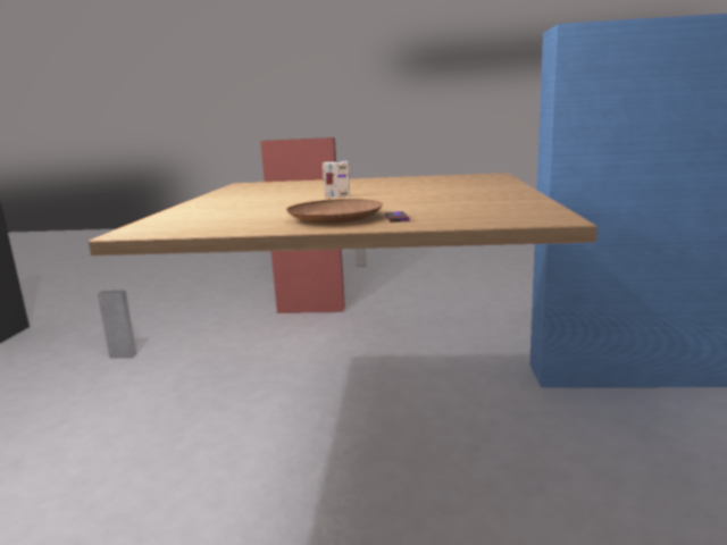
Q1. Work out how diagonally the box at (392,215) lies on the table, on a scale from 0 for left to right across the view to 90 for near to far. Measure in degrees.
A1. 85

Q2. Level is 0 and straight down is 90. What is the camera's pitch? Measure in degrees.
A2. 16

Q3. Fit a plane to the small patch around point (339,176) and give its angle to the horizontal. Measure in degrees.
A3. 90

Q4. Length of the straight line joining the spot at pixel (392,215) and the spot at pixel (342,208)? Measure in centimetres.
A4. 16.2

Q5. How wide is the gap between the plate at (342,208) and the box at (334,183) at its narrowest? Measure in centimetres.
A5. 19.2

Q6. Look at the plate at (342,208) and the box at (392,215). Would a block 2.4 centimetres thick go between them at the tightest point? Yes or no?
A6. No

